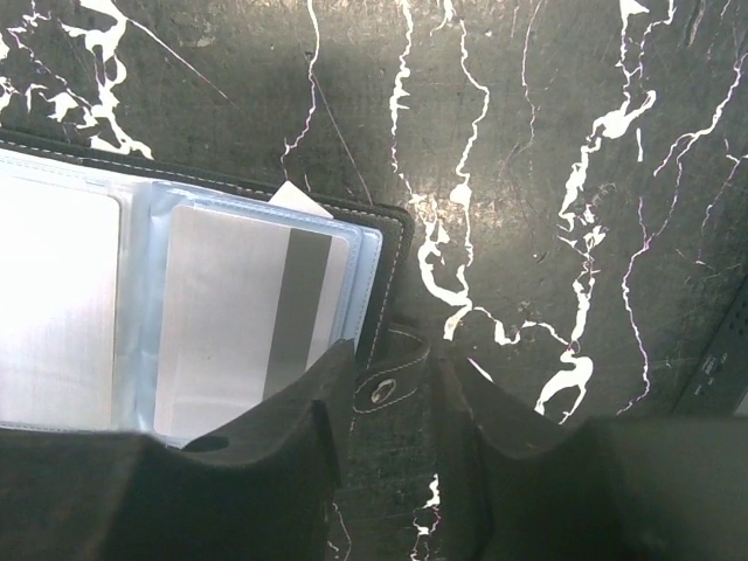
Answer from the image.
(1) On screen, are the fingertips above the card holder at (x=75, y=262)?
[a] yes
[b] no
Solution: b
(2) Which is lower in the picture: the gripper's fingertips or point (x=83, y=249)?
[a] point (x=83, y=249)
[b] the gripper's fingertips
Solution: b
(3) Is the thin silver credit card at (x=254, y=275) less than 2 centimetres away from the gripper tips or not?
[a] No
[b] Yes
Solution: a
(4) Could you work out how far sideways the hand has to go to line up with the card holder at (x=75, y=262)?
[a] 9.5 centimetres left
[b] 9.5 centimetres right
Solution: a
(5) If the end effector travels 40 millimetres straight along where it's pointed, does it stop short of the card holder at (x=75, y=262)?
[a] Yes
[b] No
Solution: b
